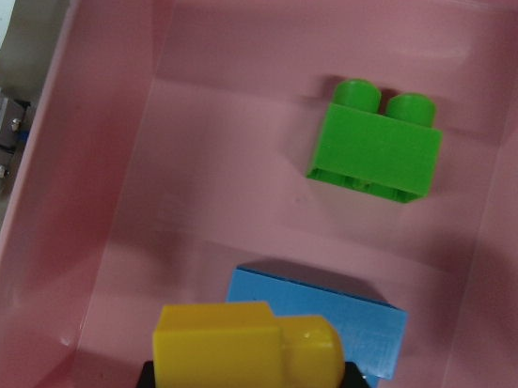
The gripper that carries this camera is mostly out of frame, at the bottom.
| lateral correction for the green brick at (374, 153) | right |
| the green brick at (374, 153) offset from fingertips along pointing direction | 3.5 inches |
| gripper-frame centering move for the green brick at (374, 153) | right: 2.8 inches, up: 3.4 inches |
